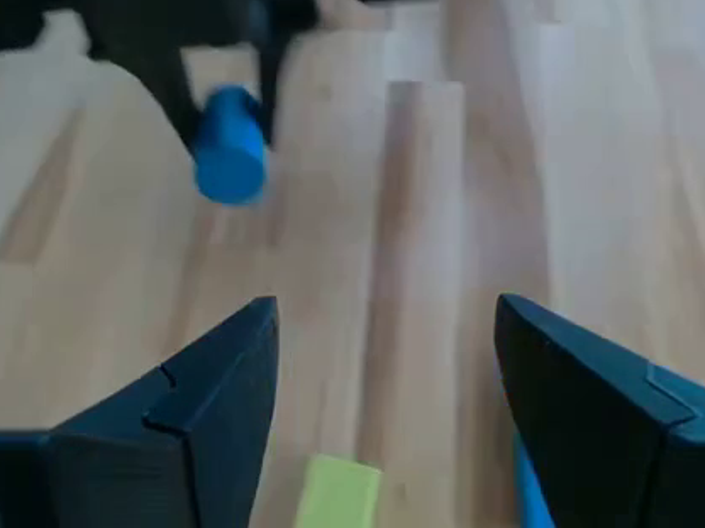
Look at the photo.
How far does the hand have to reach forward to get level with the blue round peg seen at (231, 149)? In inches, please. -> 5.3 in
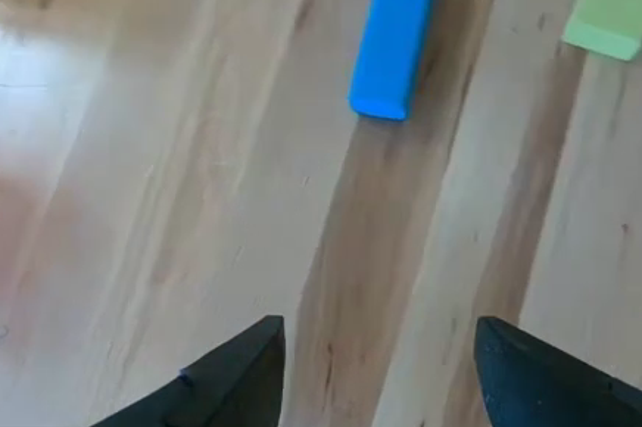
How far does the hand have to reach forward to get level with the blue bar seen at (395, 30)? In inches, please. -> 5.0 in
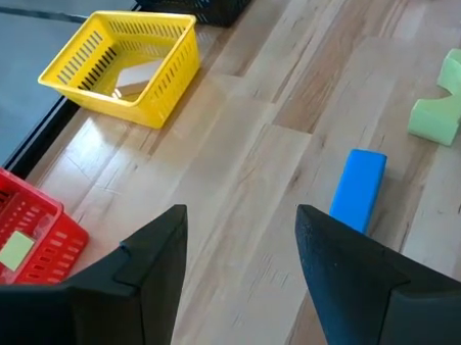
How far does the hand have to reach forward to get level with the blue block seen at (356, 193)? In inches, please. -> 4.2 in
